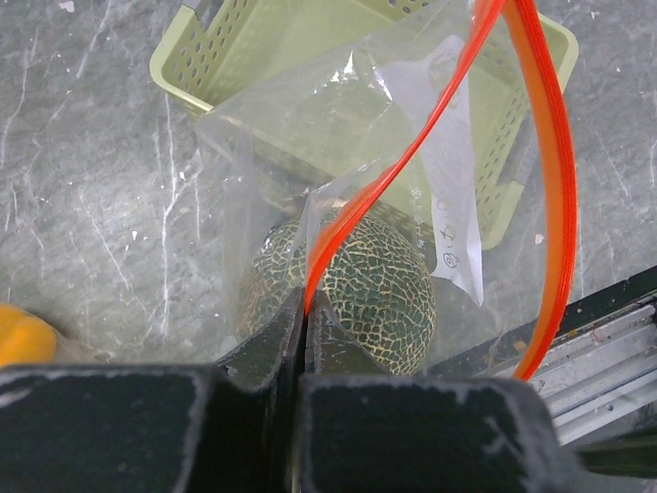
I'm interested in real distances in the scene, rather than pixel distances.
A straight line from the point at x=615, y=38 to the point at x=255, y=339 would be 55 cm long.
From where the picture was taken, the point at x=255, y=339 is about 10 cm away.
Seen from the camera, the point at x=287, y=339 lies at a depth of 10 cm.
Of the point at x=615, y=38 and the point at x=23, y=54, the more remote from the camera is the point at x=615, y=38.
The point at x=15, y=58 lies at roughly 36 cm from the camera.
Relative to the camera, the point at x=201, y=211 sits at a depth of 36 cm.
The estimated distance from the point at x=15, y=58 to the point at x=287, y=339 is 42 cm.
